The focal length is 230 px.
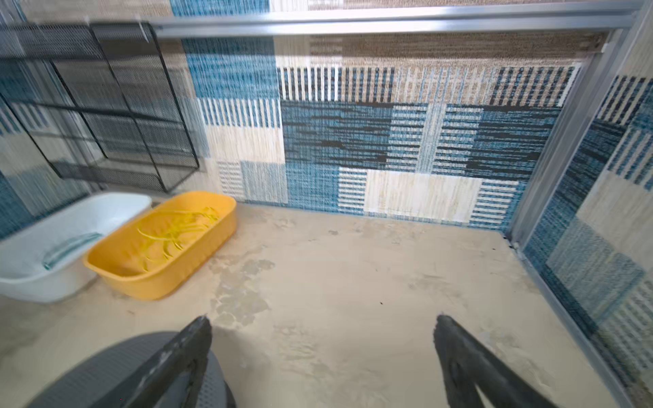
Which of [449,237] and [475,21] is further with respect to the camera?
[449,237]

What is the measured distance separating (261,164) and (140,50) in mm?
327

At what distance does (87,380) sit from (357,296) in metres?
0.336

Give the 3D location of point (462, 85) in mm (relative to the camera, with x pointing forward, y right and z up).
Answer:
(441, 269, 209)

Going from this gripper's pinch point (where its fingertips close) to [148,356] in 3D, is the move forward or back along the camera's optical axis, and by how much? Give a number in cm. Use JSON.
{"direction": "forward", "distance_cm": 15.8}

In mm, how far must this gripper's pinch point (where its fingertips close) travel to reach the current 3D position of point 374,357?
270

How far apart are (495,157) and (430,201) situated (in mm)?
154

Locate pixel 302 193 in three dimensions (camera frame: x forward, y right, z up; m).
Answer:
(0.626, -0.056, 0.019)

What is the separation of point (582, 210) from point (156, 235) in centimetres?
81.7

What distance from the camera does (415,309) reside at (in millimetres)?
367

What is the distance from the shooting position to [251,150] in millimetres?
600

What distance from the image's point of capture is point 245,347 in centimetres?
32.1

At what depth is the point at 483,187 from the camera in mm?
520

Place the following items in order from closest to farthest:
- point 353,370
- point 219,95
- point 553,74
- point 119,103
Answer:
point 353,370 < point 553,74 < point 219,95 < point 119,103

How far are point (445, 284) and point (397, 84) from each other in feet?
1.216

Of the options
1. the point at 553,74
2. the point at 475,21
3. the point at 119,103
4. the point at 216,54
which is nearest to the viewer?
the point at 475,21

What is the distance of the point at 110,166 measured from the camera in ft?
2.209

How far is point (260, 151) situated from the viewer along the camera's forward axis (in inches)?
23.47

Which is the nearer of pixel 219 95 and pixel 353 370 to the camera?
pixel 353 370

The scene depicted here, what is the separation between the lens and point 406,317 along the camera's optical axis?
1.172 feet

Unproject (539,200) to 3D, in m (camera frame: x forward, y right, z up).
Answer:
(0.476, 0.450, 0.001)

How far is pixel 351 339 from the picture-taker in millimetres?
329

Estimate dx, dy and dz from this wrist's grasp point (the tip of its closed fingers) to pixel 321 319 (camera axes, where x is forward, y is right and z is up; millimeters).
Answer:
(259, -1, -120)

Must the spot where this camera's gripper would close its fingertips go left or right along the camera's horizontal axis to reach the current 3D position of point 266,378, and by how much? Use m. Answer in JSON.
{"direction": "left", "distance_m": 0.071}

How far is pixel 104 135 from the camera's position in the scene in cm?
65.1

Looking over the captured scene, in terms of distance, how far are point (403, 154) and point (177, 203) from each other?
1.744 feet

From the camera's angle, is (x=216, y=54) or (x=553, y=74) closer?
(x=553, y=74)
